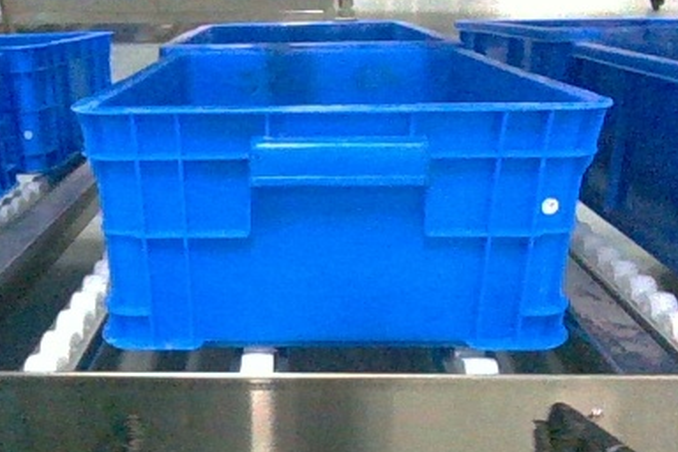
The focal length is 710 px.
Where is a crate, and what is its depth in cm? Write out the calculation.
Pixel: (315, 195)
Endpoints: (101, 196), (576, 196)
Size in pixels = 576 − 101 = 475 px
True size ≈ 29.1 cm
Distance = focal length × true size ÷ size in pixels = 710 × 29.1 ÷ 475 = 43.5 cm
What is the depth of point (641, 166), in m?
0.661
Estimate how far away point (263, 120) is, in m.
0.408
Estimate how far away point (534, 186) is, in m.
0.425
